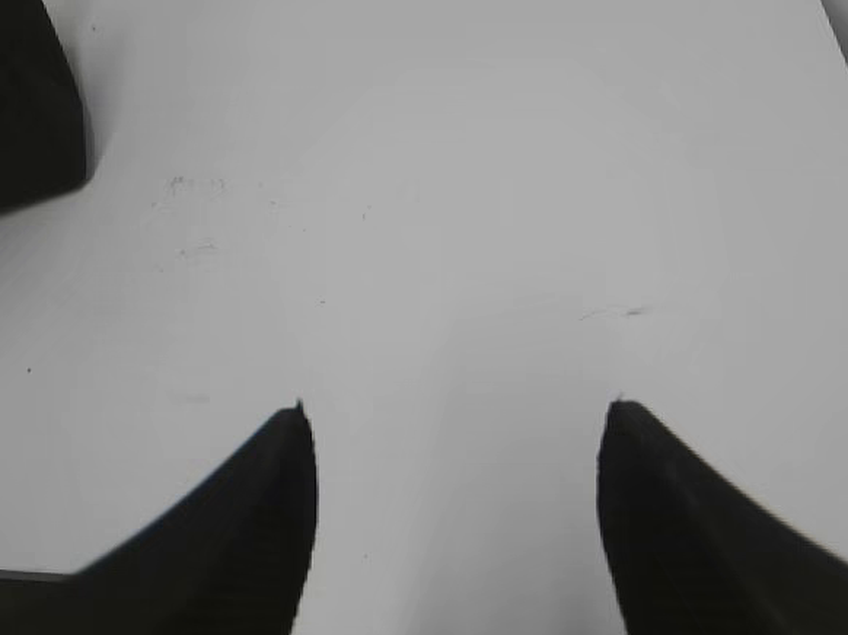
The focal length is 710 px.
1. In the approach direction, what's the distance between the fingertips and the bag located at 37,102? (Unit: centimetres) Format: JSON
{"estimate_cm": 31.4}
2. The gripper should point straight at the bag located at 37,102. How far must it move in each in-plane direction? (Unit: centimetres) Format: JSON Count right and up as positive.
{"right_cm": -22.7, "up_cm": 1.6}
